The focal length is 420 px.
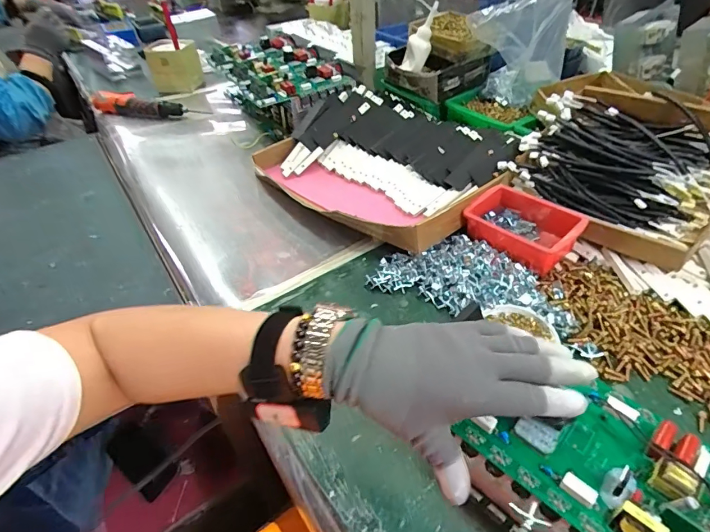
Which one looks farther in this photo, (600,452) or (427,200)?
(427,200)

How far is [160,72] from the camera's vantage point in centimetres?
128.1

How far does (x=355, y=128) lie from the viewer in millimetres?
880

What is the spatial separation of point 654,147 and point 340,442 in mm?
622

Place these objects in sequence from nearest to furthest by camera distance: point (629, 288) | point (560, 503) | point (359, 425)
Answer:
point (560, 503) < point (359, 425) < point (629, 288)

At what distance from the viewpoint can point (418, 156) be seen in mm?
758

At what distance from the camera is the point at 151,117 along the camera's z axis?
113.4 cm

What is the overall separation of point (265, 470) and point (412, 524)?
538 millimetres

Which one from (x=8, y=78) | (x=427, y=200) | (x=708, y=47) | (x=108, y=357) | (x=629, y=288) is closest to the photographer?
(x=108, y=357)

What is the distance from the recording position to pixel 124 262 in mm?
704

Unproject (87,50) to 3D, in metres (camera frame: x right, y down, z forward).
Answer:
(-0.919, -0.742, 1.459)

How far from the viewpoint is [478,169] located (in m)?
0.69

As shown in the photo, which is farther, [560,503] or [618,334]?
[618,334]

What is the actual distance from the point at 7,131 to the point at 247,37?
1.10 metres

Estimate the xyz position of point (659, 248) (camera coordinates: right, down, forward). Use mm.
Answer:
(396, -23, 548)

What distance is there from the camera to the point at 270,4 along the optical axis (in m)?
2.12

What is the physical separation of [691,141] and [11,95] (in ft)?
4.99

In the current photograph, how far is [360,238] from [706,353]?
1.549ft

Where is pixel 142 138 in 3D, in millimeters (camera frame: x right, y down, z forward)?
(-519, -312, 1040)

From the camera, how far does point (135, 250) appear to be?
0.73m

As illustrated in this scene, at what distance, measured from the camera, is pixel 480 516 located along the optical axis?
381 mm

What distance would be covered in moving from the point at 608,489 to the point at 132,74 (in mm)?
1614

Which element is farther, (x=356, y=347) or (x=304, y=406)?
(x=304, y=406)
